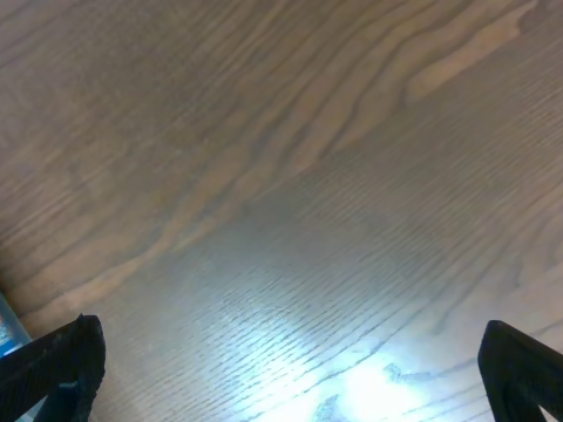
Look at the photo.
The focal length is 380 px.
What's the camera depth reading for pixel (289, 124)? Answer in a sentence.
Pixel (289, 124) sits about 29.7 cm away.
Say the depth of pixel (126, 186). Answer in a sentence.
Its depth is about 30.7 cm.
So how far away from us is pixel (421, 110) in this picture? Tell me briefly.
29.3 cm or so.
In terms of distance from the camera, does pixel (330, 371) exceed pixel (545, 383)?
Yes
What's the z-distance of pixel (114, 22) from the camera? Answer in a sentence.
I'd estimate 28.9 cm.
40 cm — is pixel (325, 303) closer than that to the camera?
Yes
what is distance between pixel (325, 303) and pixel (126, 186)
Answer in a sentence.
They're about 18.8 cm apart.
